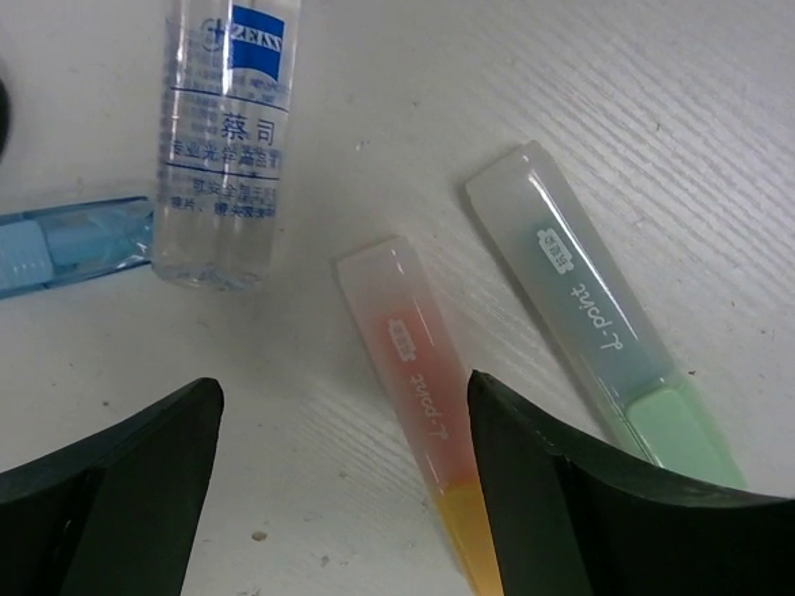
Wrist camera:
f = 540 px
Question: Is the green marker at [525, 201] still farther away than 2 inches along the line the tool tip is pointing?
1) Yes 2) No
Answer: 2

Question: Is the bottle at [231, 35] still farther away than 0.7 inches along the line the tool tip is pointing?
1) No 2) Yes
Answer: 2

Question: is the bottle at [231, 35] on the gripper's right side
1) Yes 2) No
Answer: 2

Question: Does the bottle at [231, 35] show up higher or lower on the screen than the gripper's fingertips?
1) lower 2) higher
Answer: 2

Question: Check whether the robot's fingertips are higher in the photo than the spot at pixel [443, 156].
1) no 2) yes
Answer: 1

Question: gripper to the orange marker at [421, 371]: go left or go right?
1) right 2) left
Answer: 1

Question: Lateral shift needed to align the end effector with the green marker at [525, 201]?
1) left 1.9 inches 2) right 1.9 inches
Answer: 2

